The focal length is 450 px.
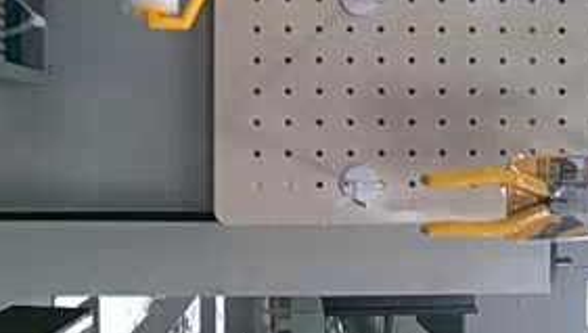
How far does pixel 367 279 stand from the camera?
0.451 m

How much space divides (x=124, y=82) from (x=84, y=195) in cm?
11.9

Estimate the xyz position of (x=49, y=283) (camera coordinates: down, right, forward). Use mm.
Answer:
(113, -236, 447)

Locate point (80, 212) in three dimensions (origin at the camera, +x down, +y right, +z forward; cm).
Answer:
(4.5, -20.9, 45.1)

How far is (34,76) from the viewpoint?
33.3 cm

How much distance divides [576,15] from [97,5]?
0.468m

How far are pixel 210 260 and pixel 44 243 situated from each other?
6.26 inches

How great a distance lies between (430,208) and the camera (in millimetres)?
423

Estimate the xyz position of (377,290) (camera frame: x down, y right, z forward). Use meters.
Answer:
(0.123, 0.084, 0.452)

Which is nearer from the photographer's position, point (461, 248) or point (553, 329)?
point (461, 248)

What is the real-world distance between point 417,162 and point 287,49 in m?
0.161

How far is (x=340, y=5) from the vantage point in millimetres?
417

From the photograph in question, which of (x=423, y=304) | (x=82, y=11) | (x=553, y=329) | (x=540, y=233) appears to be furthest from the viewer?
(x=553, y=329)

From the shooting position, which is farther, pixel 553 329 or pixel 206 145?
pixel 553 329

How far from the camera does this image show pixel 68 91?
0.454 m

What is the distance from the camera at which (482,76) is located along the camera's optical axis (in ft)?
1.369

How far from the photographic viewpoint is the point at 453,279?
1.483 feet

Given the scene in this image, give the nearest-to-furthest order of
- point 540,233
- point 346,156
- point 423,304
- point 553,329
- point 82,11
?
point 540,233 < point 346,156 < point 82,11 < point 423,304 < point 553,329

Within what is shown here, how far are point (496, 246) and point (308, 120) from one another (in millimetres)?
228

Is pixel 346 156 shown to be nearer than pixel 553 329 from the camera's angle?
Yes

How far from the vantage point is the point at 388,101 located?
1.376ft

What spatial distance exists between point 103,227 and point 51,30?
0.205 meters

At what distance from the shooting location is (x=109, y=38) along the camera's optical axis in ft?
1.487
